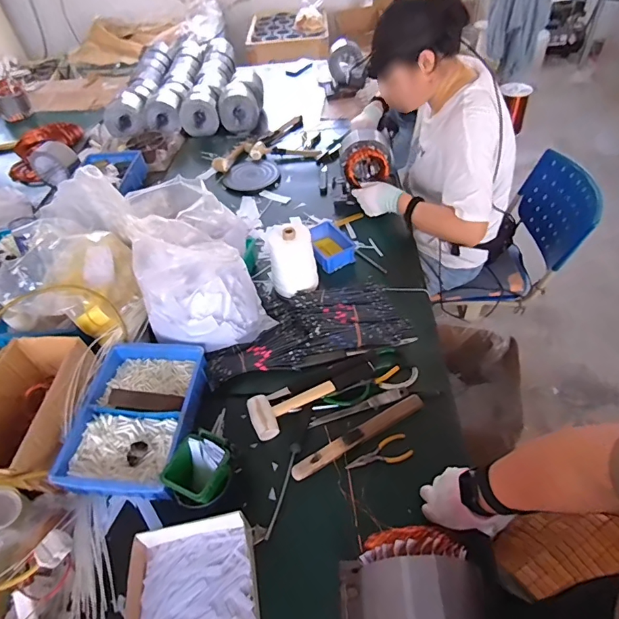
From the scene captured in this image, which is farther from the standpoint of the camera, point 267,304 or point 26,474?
point 267,304

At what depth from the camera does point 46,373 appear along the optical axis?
92.6 cm

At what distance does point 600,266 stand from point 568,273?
0.17m

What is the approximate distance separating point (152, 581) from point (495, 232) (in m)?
1.28

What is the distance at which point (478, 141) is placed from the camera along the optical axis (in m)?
1.06

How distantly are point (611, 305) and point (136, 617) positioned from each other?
86.28 inches

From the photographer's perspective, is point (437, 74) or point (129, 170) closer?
point (437, 74)

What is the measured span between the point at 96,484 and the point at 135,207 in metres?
0.69

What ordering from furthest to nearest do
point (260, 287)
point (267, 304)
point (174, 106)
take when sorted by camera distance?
point (174, 106), point (260, 287), point (267, 304)

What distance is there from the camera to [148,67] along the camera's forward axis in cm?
199.3

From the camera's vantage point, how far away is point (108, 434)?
2.594ft

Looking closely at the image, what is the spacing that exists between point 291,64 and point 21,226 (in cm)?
168.8

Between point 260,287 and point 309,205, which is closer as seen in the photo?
point 260,287

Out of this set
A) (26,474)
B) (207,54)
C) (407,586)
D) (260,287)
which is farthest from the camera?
(207,54)

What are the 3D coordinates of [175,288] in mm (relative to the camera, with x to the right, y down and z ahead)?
(-258, -40, 832)

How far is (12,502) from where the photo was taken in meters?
0.67

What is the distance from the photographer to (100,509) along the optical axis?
30.03 inches

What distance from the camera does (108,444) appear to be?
78.0 cm

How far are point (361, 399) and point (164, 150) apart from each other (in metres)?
1.26

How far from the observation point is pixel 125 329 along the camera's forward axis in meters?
0.93

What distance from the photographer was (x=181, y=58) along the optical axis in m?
2.10

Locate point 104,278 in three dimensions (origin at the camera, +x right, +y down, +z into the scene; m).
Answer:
(-0.445, -0.068, 0.938)

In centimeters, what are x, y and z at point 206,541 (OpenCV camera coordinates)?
(-16.4, 36.7, 68.2)
